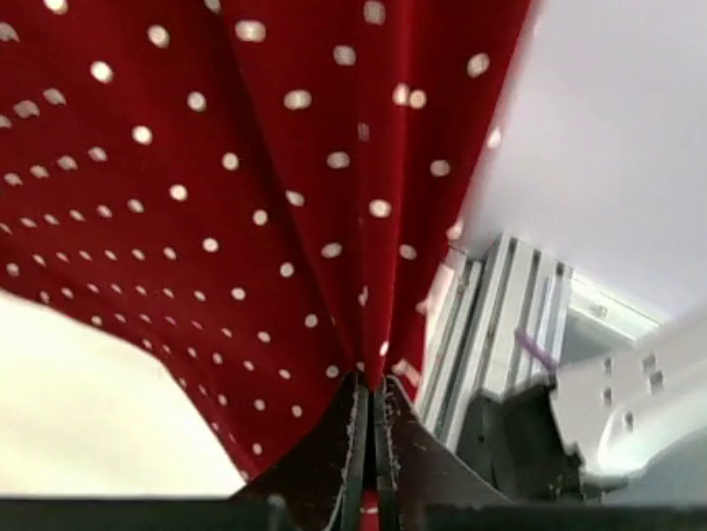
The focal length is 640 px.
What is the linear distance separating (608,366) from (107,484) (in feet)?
1.053

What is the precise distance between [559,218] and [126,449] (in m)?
0.469

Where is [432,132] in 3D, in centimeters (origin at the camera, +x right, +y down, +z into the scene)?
(1.8, -2.9, 14.3)

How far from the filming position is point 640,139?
0.580 metres

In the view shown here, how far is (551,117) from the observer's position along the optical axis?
1.952 ft

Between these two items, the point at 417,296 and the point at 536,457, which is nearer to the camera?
the point at 417,296

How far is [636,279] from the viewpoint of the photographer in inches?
26.96

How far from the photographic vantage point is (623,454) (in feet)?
1.104

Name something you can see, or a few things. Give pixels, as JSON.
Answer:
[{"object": "red cloth", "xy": [218, 157]}]

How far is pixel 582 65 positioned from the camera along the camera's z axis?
554mm

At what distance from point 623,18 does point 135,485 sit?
0.507 meters

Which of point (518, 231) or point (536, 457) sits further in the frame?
point (518, 231)

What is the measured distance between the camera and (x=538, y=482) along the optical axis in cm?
36.4

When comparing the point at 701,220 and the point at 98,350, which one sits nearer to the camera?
the point at 98,350

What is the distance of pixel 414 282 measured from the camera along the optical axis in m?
0.157

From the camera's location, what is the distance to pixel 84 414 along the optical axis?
43.7 centimetres

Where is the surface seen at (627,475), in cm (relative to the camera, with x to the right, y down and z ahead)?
(15.4, 11.8, 34.7)

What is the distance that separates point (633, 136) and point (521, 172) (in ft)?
0.361
